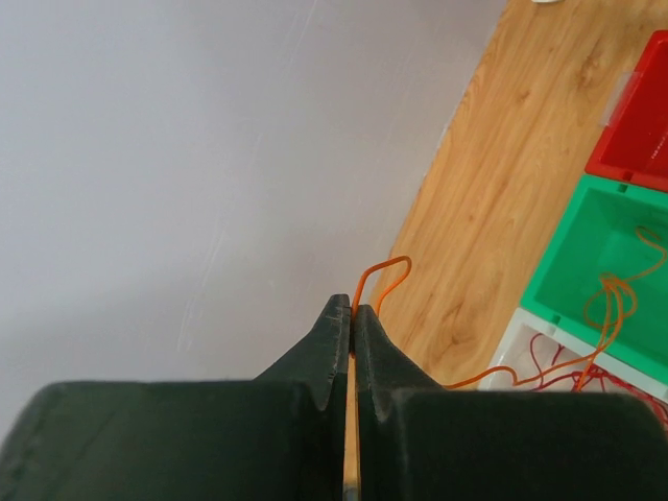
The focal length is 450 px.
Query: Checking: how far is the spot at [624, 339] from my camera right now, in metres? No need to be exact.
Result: About 0.37 metres
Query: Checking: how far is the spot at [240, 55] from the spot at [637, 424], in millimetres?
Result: About 447 millimetres
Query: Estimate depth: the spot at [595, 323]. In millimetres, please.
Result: About 385 millimetres
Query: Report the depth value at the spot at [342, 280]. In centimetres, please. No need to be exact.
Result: About 59 centimetres
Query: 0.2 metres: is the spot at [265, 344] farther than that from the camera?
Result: Yes
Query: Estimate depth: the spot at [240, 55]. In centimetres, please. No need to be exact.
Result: About 42 centimetres
